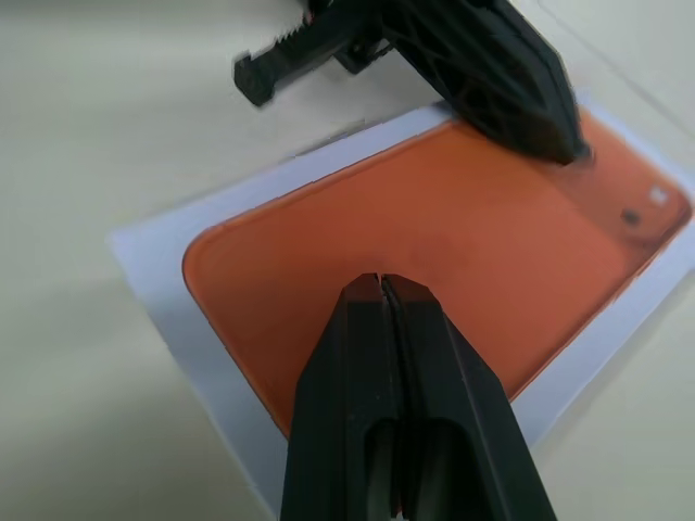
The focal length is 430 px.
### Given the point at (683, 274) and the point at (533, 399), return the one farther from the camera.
the point at (683, 274)

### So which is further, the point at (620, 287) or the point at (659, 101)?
the point at (659, 101)

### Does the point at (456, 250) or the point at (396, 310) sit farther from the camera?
the point at (456, 250)

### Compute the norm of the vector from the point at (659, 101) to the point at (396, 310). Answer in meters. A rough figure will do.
0.24 m

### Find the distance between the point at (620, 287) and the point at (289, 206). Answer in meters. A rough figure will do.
0.10 m

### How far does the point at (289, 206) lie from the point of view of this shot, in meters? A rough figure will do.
0.11 m

